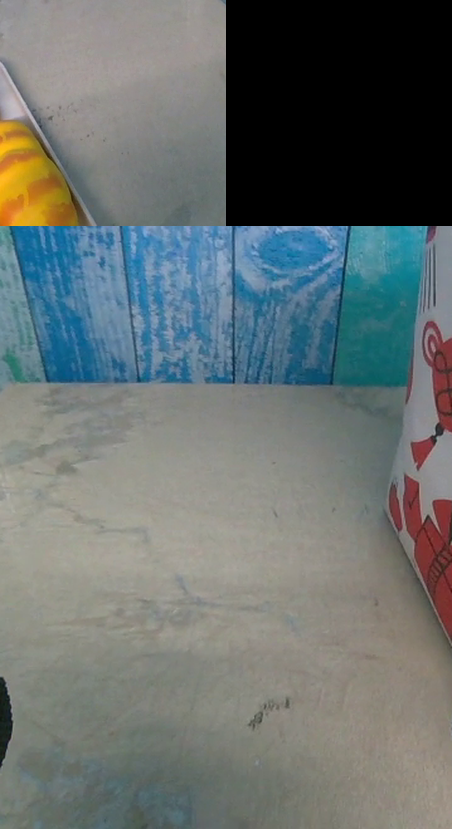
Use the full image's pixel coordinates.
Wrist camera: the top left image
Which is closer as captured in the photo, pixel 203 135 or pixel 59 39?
pixel 203 135

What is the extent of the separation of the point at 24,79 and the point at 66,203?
16.4cm

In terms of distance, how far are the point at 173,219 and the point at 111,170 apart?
0.059 metres

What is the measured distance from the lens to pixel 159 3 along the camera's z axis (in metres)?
0.423

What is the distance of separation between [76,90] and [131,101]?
56 mm

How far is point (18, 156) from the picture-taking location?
25.6 cm

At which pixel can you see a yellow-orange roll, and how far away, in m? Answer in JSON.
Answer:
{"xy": [21, 191], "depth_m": 0.238}

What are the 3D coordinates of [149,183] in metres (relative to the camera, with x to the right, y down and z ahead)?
(0.027, 0.052, 0.277)

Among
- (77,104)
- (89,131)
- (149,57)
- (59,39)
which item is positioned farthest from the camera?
(59,39)

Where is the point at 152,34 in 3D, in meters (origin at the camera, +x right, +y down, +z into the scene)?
(0.043, -0.085, 0.387)

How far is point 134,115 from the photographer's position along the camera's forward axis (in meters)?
0.319

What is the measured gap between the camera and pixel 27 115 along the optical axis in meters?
0.327

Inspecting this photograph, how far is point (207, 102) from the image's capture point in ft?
1.048

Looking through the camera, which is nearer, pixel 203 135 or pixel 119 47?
pixel 203 135

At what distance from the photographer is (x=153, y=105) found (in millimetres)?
325

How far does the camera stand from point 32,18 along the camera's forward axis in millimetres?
432

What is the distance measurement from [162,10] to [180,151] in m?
0.191

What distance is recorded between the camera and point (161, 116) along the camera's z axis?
1.037ft
